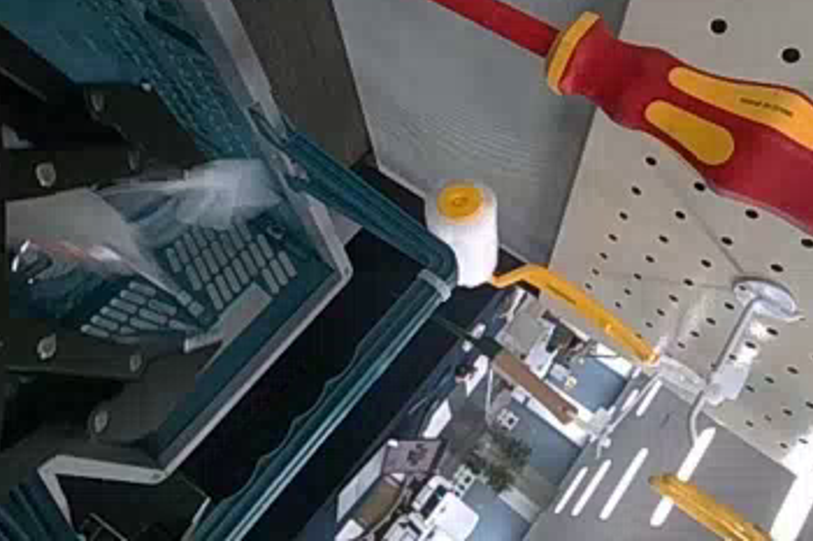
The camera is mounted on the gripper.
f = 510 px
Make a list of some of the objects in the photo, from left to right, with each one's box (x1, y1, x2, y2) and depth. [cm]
- white paint roller: [425, 181, 499, 288], 29.4 cm
- yellow plastic handle: [490, 265, 660, 365], 30.2 cm
- white pegboard hook: [688, 279, 801, 441], 27.6 cm

